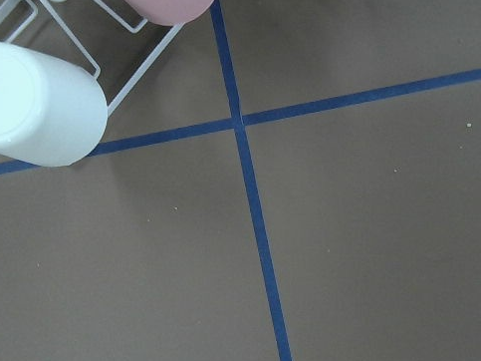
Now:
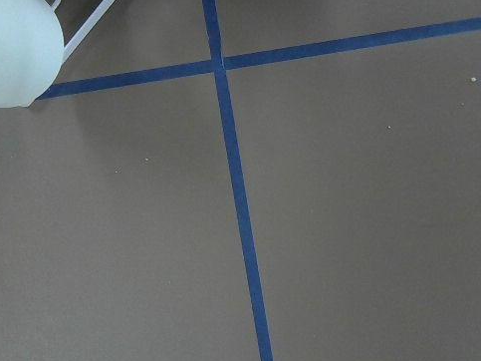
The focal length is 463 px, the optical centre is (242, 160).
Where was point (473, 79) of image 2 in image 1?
[469, 124]
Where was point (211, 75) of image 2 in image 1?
[232, 131]
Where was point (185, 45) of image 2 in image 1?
[208, 106]
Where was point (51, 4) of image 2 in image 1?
[93, 77]
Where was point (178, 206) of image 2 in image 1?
[205, 251]
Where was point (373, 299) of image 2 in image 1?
[392, 334]
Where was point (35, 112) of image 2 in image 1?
[76, 169]
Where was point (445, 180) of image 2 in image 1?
[451, 219]
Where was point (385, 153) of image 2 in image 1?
[393, 195]
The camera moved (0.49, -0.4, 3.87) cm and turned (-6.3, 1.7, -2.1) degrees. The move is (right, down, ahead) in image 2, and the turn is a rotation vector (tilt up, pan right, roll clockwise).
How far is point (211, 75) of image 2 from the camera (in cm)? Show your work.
Match in image 1: (232, 131)
Lens distortion: small
Without the rotation = (232, 131) rotated by (6.3, -1.7, 2.1) degrees = (220, 79)
Disparity in x = 220 - 211 = 9 px, too small to triangulate
Depth by eye: about 35.8 cm
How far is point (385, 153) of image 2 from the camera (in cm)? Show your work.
Match in image 1: (393, 195)
Lens distortion: small
Without the rotation = (393, 195) rotated by (6.3, -1.7, 2.1) degrees = (377, 149)
Disparity in x = 377 - 385 = -8 px, too small to triangulate
Depth by eye: about 36.6 cm
